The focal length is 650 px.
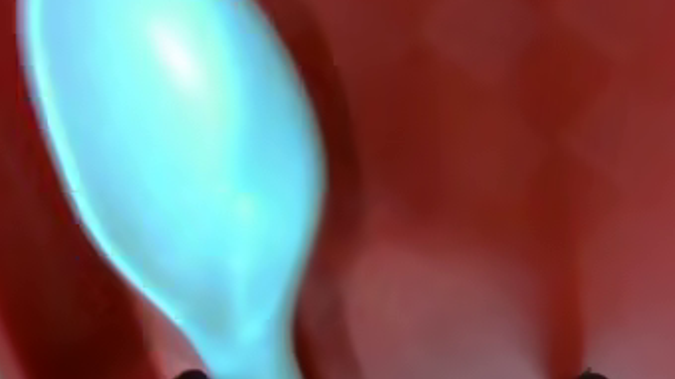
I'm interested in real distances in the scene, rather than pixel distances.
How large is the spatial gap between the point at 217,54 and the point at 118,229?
0.027 metres

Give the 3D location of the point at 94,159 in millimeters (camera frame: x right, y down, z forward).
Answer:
(-30, -4, 83)

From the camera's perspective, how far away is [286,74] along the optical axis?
79mm

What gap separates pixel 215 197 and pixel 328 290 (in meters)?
0.028

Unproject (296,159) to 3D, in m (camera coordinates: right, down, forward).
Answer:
(-0.005, -0.004, 0.081)

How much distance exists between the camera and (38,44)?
78 mm

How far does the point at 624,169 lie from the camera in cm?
9.0

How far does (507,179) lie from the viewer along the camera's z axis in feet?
0.304

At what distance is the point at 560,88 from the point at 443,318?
4.0 cm

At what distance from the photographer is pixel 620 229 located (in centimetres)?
9.3

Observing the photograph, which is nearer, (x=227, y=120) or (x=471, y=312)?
(x=227, y=120)

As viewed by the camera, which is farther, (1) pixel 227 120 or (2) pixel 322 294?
(2) pixel 322 294

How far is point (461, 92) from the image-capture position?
0.089 metres

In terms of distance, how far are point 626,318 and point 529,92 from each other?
0.132ft

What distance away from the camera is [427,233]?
97mm

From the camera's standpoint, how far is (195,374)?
91 millimetres

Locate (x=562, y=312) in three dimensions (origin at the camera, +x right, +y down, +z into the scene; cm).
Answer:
(3.6, 1.9, 9.9)

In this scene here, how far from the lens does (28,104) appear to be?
0.313ft

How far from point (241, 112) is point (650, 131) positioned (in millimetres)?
57

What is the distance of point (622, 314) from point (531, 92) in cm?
3.9
